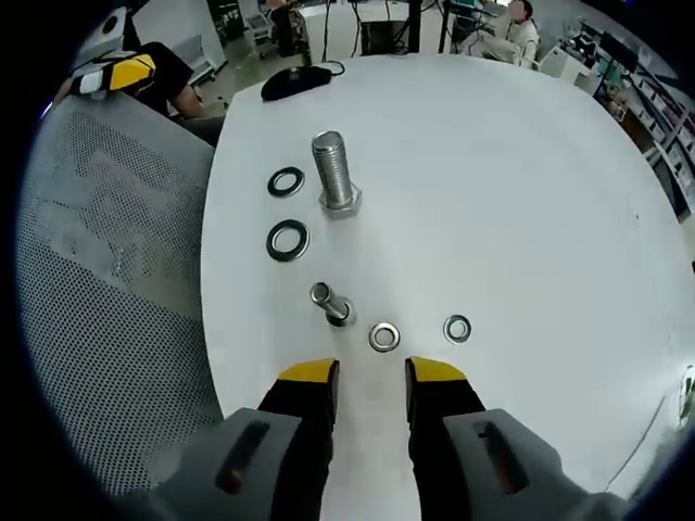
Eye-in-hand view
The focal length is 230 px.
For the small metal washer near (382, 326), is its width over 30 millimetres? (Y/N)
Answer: N
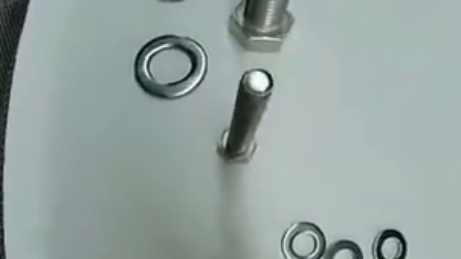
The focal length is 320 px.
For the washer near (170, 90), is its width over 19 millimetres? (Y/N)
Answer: Y
